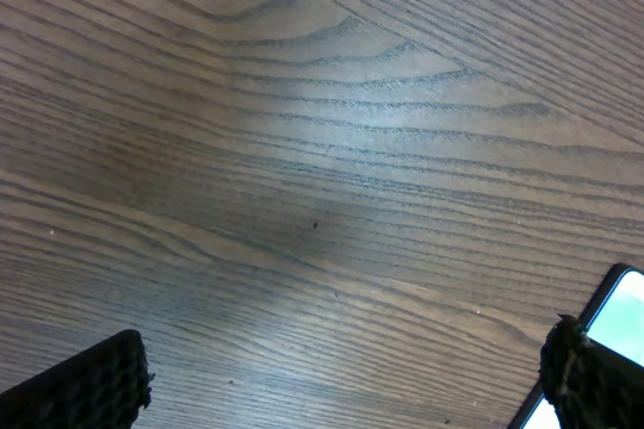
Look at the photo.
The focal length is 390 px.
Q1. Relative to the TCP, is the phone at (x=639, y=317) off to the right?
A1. yes

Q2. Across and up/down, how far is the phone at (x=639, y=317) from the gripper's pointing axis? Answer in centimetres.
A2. right: 19cm, down: 9cm

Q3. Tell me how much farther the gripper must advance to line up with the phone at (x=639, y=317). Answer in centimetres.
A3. 12cm

